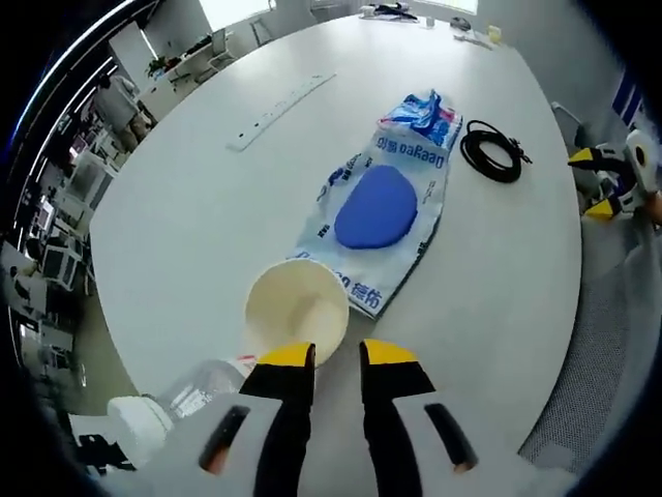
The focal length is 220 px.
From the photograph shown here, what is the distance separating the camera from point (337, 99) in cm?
33.2

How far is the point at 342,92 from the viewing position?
343 millimetres

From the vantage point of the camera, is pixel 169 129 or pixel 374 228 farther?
pixel 169 129

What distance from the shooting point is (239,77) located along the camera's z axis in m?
0.479

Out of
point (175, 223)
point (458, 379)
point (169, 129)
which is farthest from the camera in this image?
point (169, 129)

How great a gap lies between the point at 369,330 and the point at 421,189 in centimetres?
16.3

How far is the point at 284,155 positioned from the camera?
0.289m

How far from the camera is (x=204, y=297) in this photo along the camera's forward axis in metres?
0.225

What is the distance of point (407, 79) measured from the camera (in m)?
0.351

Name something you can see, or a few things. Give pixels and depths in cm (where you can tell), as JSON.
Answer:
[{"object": "blue packet", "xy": [418, 109], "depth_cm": 28.9}, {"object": "clear plastic bottle", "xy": [197, 392]}, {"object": "black cable coil", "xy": [491, 150]}, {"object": "white power strip", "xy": [280, 109], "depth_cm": 34.4}, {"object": "white round table", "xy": [187, 229], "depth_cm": 26.8}, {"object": "cream paper cup", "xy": [297, 311]}]

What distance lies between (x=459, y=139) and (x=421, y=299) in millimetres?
248

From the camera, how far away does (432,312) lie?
0.190m

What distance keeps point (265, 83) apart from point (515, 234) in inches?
23.67

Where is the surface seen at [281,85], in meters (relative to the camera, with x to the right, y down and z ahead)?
(-0.129, -0.369, 0.391)

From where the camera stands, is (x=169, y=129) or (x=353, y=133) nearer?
(x=353, y=133)

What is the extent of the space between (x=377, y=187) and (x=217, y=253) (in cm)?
20.8

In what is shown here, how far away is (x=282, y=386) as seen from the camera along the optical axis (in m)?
0.069

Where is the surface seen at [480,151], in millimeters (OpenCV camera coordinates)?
(200, -132, 237)
